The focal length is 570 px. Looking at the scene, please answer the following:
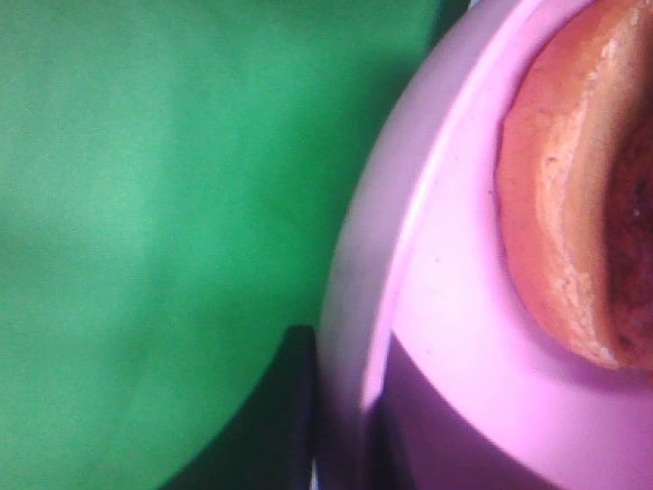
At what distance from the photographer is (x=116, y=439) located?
0.633ft

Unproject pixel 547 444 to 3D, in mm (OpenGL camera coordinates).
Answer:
(62, -56, -167)

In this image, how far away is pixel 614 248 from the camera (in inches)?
5.26

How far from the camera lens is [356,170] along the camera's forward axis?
8.79 inches

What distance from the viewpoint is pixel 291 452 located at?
74mm

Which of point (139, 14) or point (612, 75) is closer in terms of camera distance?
point (612, 75)

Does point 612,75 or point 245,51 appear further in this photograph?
point 245,51

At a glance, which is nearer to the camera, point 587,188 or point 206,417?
point 587,188

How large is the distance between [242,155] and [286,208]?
0.027m

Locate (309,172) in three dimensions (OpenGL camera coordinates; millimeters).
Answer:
(-6, 27, -214)

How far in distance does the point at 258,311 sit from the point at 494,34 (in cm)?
14.9

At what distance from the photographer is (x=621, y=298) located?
0.135m

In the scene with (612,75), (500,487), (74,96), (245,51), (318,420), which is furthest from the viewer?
(245,51)

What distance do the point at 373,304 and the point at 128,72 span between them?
4.65 inches

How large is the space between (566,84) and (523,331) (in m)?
0.066

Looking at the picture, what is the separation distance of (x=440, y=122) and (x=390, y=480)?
51 mm

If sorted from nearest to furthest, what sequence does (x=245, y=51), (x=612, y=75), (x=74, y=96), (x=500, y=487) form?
(x=500, y=487)
(x=612, y=75)
(x=74, y=96)
(x=245, y=51)

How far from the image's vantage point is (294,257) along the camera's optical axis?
220 millimetres

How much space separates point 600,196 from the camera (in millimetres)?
132

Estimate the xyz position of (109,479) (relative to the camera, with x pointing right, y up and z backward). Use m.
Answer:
(-0.071, -0.076, -0.193)

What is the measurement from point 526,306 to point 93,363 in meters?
0.130

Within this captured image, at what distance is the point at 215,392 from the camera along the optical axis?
0.708 feet

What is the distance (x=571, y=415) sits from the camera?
173mm
